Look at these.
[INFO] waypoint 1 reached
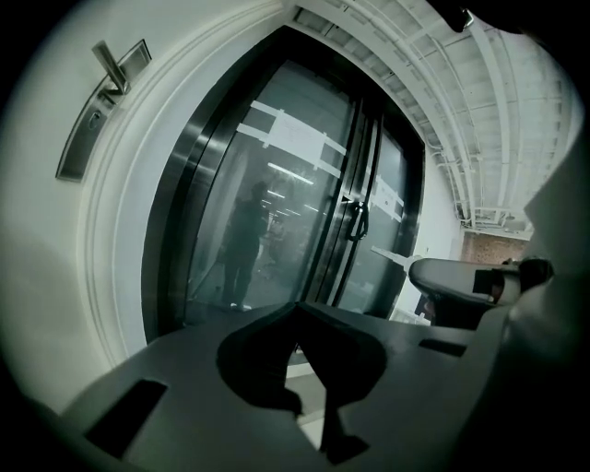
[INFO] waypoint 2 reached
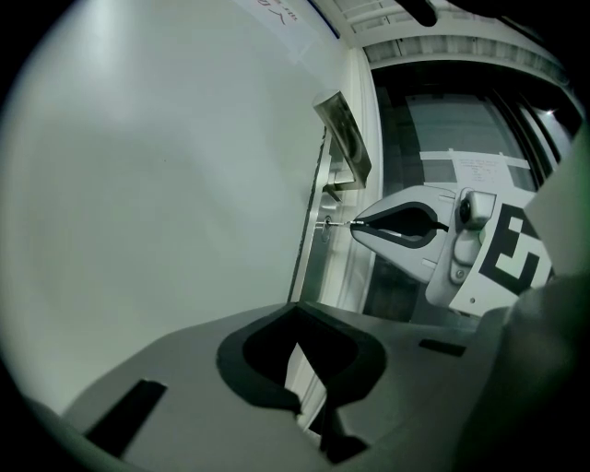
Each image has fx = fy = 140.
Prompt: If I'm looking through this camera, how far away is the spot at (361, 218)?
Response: 15.5cm

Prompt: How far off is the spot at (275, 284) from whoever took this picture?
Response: 14.7cm

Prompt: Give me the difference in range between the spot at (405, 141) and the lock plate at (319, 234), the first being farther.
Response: 33.2cm

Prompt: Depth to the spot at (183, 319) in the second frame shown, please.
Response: 7.8cm

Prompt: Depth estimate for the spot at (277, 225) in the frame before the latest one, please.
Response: 71.4cm

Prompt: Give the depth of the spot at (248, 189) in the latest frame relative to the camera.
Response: 11.3cm

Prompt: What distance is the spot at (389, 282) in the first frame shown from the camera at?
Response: 117.3cm

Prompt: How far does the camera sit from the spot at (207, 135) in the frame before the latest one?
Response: 49.2cm

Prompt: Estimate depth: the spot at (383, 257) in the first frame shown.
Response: 108.7cm

